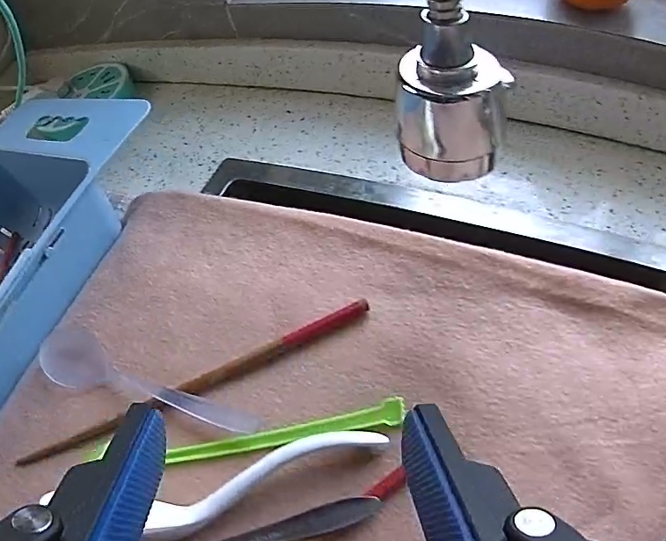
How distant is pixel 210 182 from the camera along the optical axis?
1.394 feet

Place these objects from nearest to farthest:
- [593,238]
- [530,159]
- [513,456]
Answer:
[513,456] < [593,238] < [530,159]

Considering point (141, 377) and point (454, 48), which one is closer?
point (454, 48)

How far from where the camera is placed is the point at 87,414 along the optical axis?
27.8 cm

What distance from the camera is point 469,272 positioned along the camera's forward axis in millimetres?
281

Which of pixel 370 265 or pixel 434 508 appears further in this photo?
pixel 370 265

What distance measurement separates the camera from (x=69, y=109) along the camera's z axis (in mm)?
390

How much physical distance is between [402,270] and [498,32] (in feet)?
0.676

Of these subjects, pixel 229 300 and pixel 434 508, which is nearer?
pixel 434 508

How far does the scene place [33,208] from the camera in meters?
0.431

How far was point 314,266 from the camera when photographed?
308mm

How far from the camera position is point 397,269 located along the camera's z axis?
0.968 feet

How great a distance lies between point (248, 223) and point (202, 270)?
0.041 m

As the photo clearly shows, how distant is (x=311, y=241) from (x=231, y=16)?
26.1 centimetres

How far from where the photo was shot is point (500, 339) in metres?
0.259

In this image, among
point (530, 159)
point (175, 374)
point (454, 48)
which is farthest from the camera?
point (530, 159)

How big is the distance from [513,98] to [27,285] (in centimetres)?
36.8

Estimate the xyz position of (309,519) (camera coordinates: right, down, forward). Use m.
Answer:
(-0.009, 0.108, 0.219)

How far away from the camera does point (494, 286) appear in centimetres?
27.4

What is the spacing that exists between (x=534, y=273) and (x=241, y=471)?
177mm

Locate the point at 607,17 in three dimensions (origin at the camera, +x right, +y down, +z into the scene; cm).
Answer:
(20.4, -18.3, 33.0)

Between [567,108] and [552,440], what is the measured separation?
259mm

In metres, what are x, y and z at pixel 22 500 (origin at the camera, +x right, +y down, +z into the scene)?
(-0.172, 0.130, 0.250)
